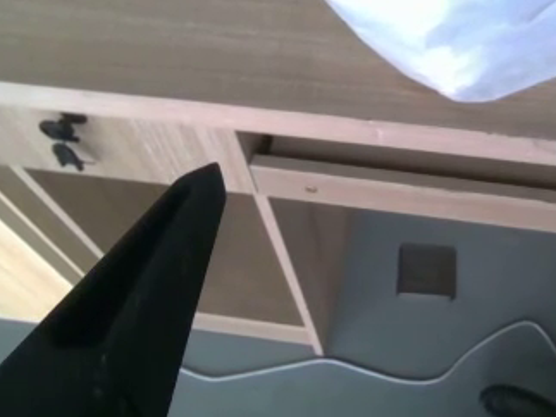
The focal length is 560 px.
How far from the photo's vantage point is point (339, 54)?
17.57 inches

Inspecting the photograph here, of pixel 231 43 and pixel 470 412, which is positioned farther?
pixel 470 412

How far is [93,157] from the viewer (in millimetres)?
568

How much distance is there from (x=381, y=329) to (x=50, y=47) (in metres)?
0.737

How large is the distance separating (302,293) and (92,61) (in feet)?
1.444

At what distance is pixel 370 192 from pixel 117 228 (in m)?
0.444

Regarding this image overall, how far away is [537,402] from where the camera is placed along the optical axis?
2.966ft

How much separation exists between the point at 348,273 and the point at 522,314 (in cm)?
33.6

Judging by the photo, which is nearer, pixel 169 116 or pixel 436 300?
pixel 169 116

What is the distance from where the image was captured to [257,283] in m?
0.985

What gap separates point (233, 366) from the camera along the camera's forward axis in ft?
3.431

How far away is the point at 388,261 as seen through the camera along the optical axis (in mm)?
1095

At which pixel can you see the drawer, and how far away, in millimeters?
(438,193), 488 millimeters

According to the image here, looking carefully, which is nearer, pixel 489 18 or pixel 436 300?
pixel 489 18

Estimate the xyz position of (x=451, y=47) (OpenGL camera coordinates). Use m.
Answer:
(0.114, 0.106, -0.360)

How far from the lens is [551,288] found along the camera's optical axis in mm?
1006

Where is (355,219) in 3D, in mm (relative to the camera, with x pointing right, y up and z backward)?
(163, -25, -1162)

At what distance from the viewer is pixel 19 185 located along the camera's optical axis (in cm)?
69.9
